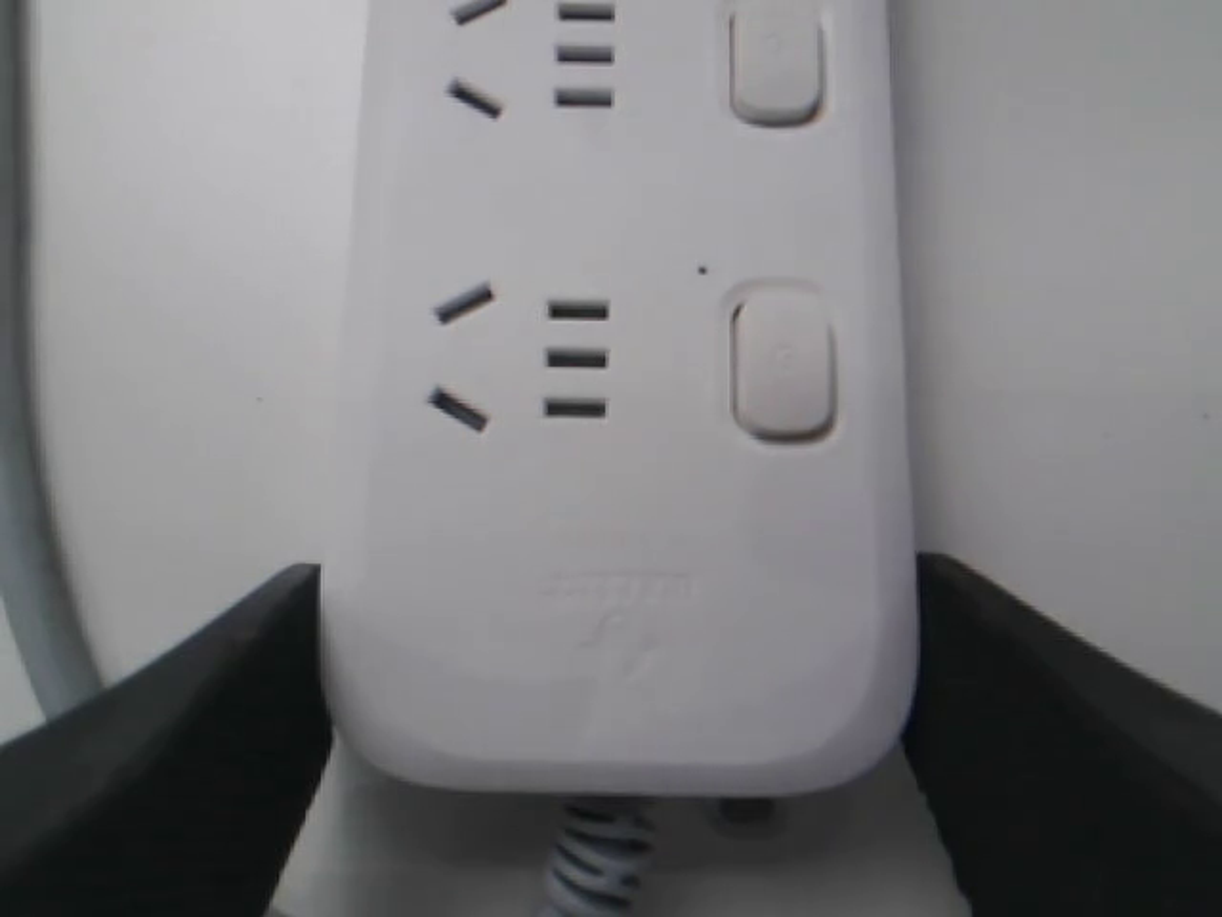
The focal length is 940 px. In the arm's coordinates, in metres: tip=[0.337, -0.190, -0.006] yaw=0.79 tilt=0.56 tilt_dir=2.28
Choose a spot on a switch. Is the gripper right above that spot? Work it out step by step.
Switch: pixel (783, 333)
Going straight down, the gripper lands at: (620, 666)
Offset right in the image ≈ 0.019 m
Offset up in the image ≈ 0.040 m
Image right, in the arm's axes = (cos(yaw), sin(yaw)) = (cos(0.79), sin(0.79)) = (0.704, 0.710)
Image up, in the arm's axes = (-sin(yaw), cos(yaw)) = (-0.710, 0.704)
Move = offset right × image right + offset up × image up = 0.019 × (0.704, 0.710) + 0.040 × (-0.710, 0.704) = (-0.015, 0.042) m
New position = tip + move = (0.337, -0.190) + (-0.015, 0.042) = (0.322, -0.148) m
Distance to move = √((-0.015)² + 0.042²) = 0.045 m
Lined up (within 0.02 m)? 0.045 ≥ 0.02, so no
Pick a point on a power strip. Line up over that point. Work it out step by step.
Power strip: pixel (621, 553)
Going straight down, the gripper lands at: (620, 666)
Offset right in the image ≈ -0.001 m
Offset up in the image ≈ 0.013 m
Image right, in the arm's axes = (cos(yaw), sin(yaw)) = (cos(0.79), sin(0.79)) = (0.704, 0.710)
Image up, in the arm's axes = (-sin(yaw), cos(yaw)) = (-0.710, 0.704)
Move = offset right × image right + offset up × image up = -0.001 × (0.704, 0.710) + 0.013 × (-0.710, 0.704) = (-0.010, 0.008) m
New position = tip + move = (0.337, -0.190) + (-0.010, 0.008) = (0.327, -0.182) m
Distance to move = √((-0.010)² + 0.008²) = 0.013 m
Lined up already (within 0.02 m)? 0.013 < 0.02, so yes
